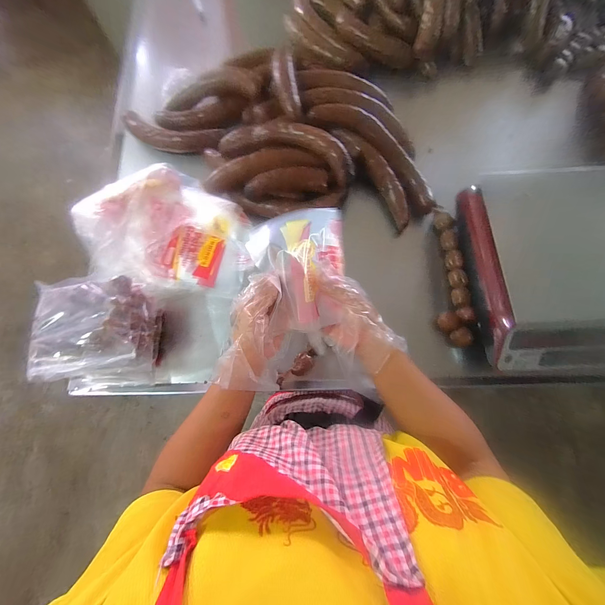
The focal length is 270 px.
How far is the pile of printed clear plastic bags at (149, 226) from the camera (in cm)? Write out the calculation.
Opposite edges: (73, 226), (249, 226)
True span ≈ 32.6 cm
Span in pixels = 249 − 73 = 176 px
Distance from the camera = focal length × true span / span in pixels = 270 × 32.6 / 176 = 50.0 cm
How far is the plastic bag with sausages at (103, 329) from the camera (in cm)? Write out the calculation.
Opposite edges: (30, 329), (162, 328)
True span ≈ 20.9 cm
Span in pixels = √((162 − 30)² + (329 − 328)²) = 132 px
Distance from the camera = focal length × true span / span in pixels = 270 × 20.9 / 132 = 42.8 cm
